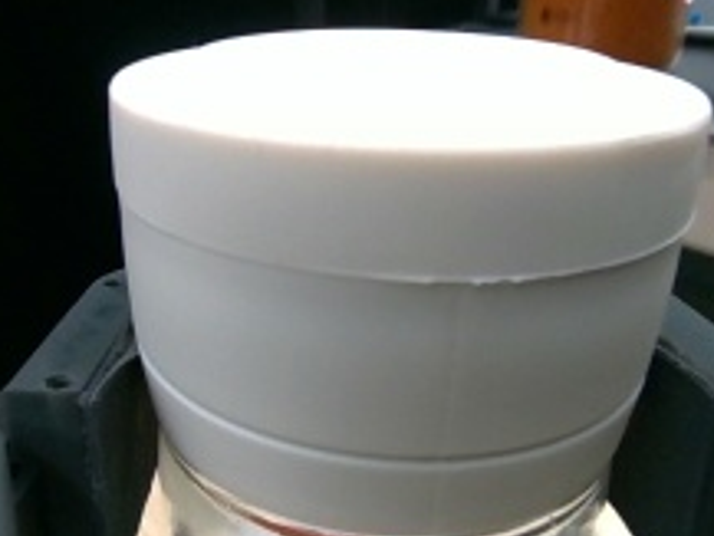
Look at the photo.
Prompt: Distance of the point at (205, 166) from the lens?
Response: 0.052 m

Prompt: Estimate the distance between the camera and the lid @ (409, 179).
Response: 0.050 m

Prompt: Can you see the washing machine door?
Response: No

